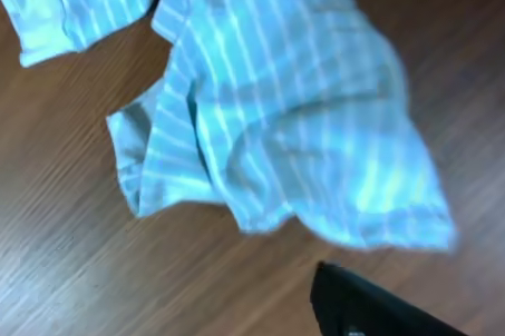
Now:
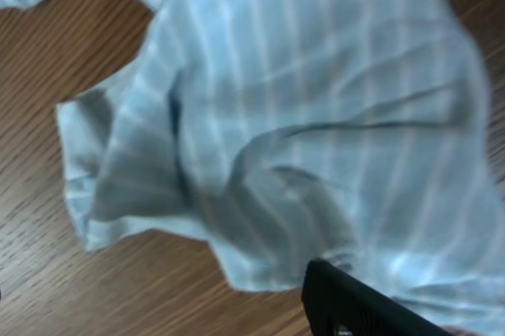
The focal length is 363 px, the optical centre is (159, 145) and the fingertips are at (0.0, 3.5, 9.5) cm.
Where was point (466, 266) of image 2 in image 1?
[407, 192]
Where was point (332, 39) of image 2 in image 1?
[291, 47]
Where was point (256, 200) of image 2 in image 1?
[255, 167]
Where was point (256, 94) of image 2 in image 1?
[247, 90]
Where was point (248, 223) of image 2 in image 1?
[249, 184]
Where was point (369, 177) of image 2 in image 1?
[331, 139]
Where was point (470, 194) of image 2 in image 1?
[400, 140]
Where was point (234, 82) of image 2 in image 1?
[231, 84]
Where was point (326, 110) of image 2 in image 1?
[295, 95]
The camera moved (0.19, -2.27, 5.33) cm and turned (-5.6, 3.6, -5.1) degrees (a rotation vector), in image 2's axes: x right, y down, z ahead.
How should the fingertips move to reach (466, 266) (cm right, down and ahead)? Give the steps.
Match in image 1: (407, 192)
Lens distortion: small
Without the rotation = (407, 192) rotated by (5.6, -3.6, 5.1) degrees = (369, 175)
Shift in x = 369 - 466 = -97 px
Pixels from centre = 369 - 159 = 210 px
Depth = (focal length * move right - pixels from centre * move ahead) / shift = (363 * 0.19 - 210 * 5.33) / (-97) = (68.97 - 1119.3) / (-97) = -1050.33 / (-97) = 10.8 cm
Right of the camera ≈ 9.3 cm
Down from the camera ≈ 3.7 cm
Offset = (right, down, depth) - fingertips = (9.3, 3.7, 10.8) - (0.0, 3.5, 9.5) = (9.3, 0.2, 1.3) cm
If I closed now, would that point be between the fingertips? no
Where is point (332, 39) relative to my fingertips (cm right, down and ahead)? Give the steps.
Match in image 1: (291, 47)
Lens distortion: small
Without the rotation = (291, 47) rotated by (5.6, -3.6, 5.1) degrees = (279, 22)
Shift in x = 279 - 332 = -53 px
Pixels from centre = 279 - 159 = 120 px
Depth = (focal length * move right - pixels from centre * move ahead) / shift = (363 * 0.19 - 120 * 5.33) / (-53) = (68.97 - 639.6) / (-53) = -570.63 / (-53) = 10.8 cm
Right of the camera = (x - centre x) * depth / focal length = (332 - 159) * 10.8 / 363 = 5.1 cm
Down from the camera = (y - centre y) * depth / focal length = (39 - 145) * 10.8 / 363 = -3.2 cm
Offset = (right, down, depth) - fingertips = (5.1, -3.2, 10.8) - (0.0, 3.5, 9.5) = (5.1, -6.7, 1.3) cm
If I closed now, would that point be between the fingertips? no
